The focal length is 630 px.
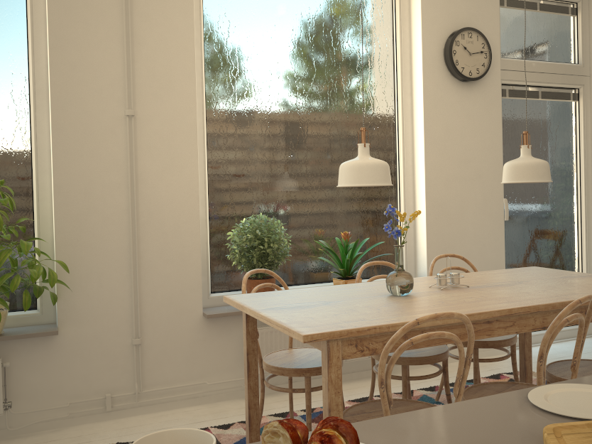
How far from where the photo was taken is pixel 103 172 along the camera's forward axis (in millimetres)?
3434

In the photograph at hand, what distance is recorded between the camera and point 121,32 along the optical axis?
11.3ft

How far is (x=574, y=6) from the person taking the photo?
4.87 m

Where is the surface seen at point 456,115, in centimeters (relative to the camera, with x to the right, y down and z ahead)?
(111, -74, 432)

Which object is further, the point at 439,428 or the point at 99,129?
the point at 99,129

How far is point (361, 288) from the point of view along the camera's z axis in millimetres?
2878

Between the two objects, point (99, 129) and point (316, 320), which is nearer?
point (316, 320)

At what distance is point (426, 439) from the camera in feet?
2.81

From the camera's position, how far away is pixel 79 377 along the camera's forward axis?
343 cm

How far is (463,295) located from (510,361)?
6.54 feet

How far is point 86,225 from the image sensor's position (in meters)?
3.41

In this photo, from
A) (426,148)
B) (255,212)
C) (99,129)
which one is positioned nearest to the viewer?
(99,129)

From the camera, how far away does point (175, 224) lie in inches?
142

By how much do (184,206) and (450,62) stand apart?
6.72ft

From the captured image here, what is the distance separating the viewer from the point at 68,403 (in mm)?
3358

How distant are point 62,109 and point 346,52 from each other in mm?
1852

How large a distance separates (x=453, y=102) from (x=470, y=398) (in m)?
2.49

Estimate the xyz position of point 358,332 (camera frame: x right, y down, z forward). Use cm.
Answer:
(20, 36, 205)

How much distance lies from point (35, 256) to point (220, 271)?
3.41ft

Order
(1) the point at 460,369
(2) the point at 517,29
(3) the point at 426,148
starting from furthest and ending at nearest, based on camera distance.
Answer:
(2) the point at 517,29, (3) the point at 426,148, (1) the point at 460,369

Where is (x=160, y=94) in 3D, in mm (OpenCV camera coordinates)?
(-760, -716, 3535)

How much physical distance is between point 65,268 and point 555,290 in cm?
238

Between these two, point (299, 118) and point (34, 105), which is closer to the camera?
point (34, 105)
